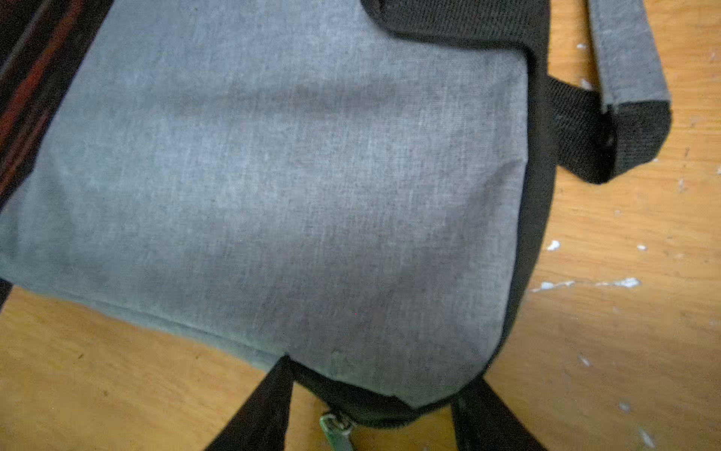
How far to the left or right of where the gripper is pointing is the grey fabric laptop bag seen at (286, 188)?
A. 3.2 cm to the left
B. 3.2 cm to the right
A.
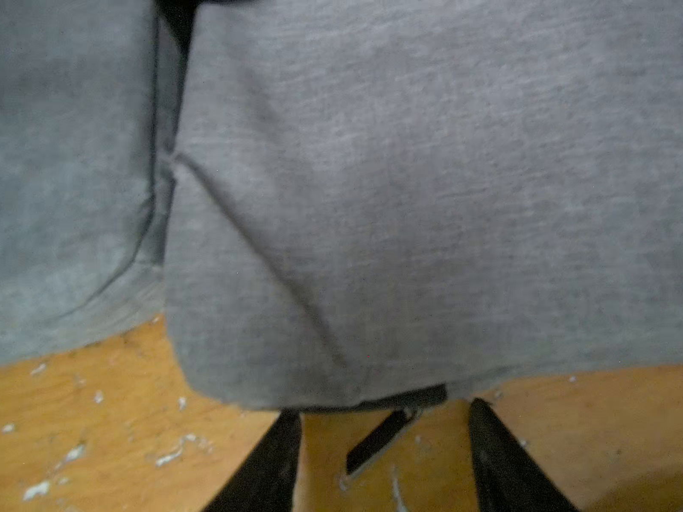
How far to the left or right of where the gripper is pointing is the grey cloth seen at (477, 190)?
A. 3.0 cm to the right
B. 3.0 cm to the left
A.
